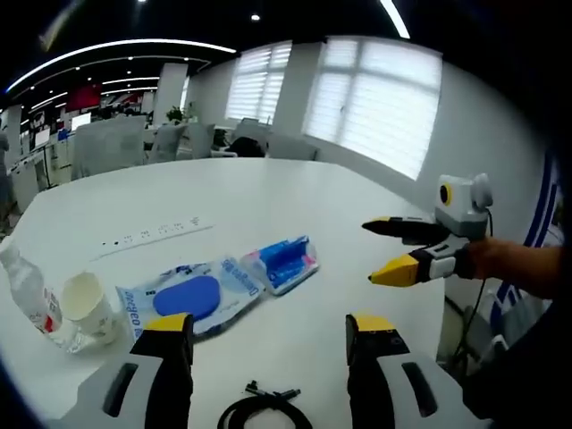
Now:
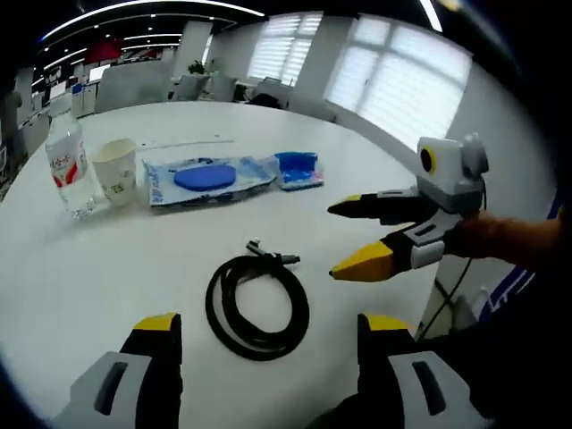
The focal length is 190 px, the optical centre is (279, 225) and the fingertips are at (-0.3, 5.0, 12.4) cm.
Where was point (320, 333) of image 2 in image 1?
out of view
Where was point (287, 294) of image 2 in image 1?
[293, 423]
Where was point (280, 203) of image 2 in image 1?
[273, 314]
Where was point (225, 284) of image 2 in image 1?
[233, 425]
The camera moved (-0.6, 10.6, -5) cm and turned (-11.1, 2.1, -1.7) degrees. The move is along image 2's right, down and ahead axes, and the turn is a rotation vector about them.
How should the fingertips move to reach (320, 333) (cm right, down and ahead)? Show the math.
Match in image 1: out of view, so can't triangulate
Depth by eye: about 20.6 cm
Right of the camera: about 5.1 cm
Down from the camera: about 13.5 cm
Offset = (right, down, depth) - fingertips = (5.1, 13.5, 20.6) - (-0.3, 5.0, 12.4) = (5.4, 8.5, 8.2) cm
Between the fingers? no
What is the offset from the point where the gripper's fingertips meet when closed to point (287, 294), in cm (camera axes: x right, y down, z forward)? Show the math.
Match in image 1: (293, 423)
Lens distortion: too large to triangulate
Depth by eye: about 23.6 cm
Right of the camera: about 1.0 cm
Down from the camera: about 8.9 cm
Offset = (right, down, depth) - fingertips = (1.0, 8.9, 23.6) - (-0.3, 5.0, 12.4) = (1.3, 3.9, 11.2) cm
Between the fingers? no
